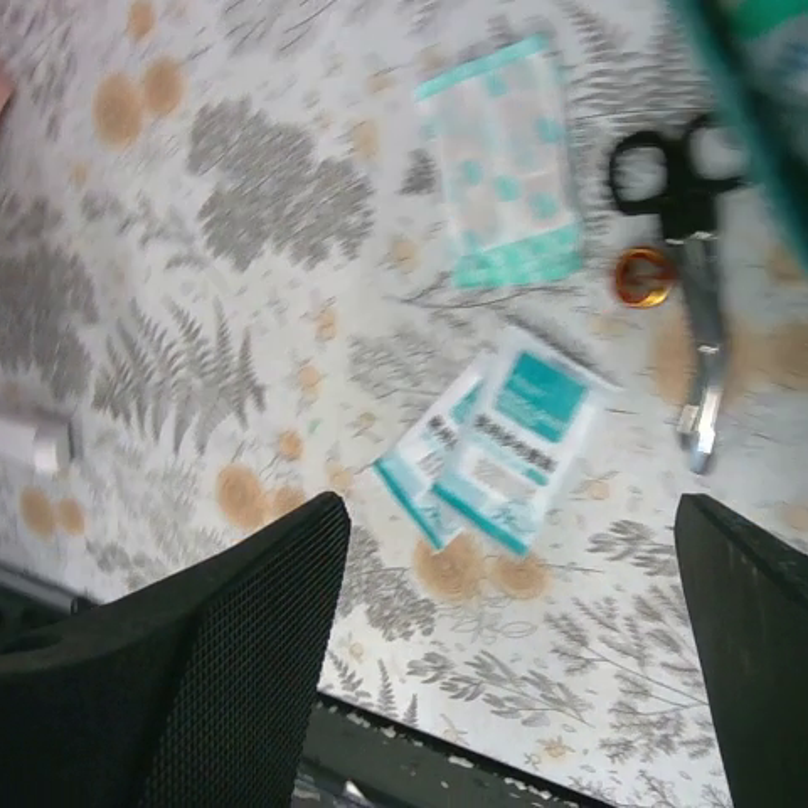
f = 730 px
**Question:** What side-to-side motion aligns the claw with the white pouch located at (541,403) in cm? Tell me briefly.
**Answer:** 1.2 centimeters right, roughly.

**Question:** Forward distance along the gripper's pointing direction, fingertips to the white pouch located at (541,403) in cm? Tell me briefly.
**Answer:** 13.7 centimeters more.

